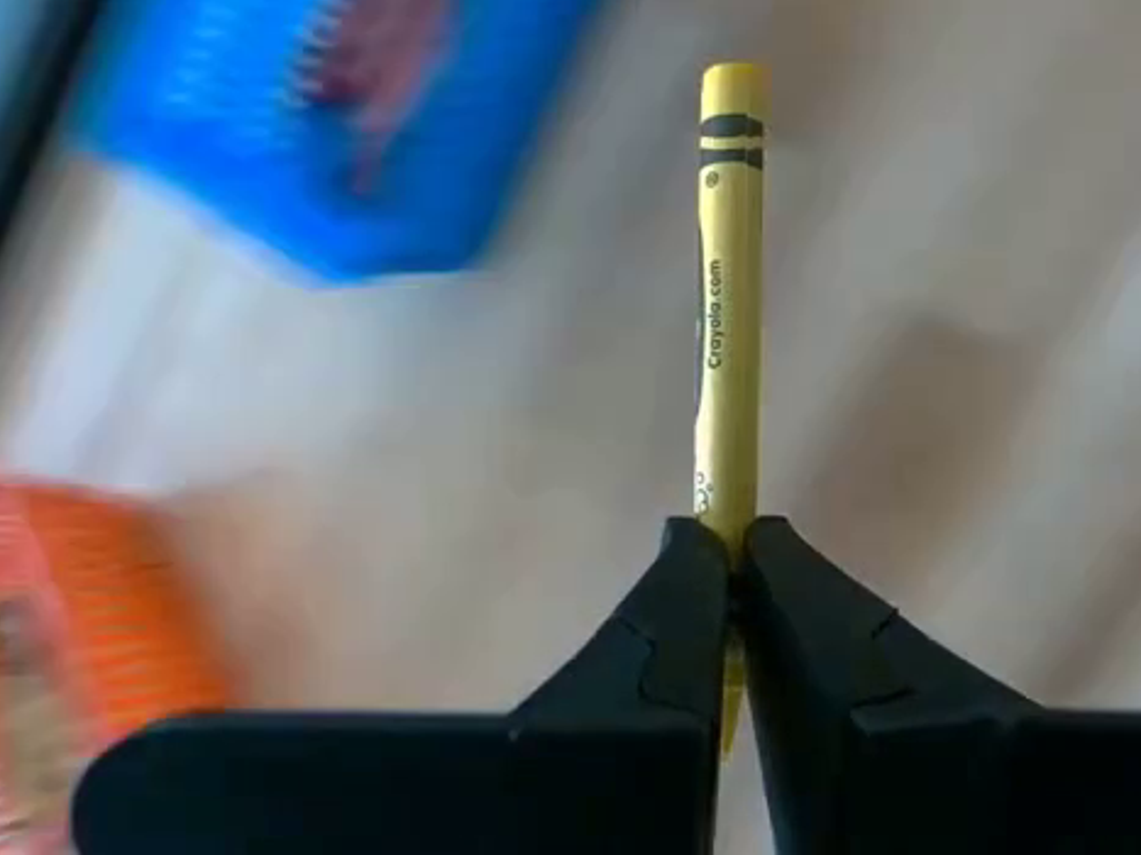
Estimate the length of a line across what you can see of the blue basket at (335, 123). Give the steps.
True size ~ 12.7 cm
Opposite edges: (81, 127), (536, 127)
Size in the image = 536 - 81 = 455 px
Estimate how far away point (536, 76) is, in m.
0.22
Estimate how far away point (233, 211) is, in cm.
19.8
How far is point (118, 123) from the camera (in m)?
0.22
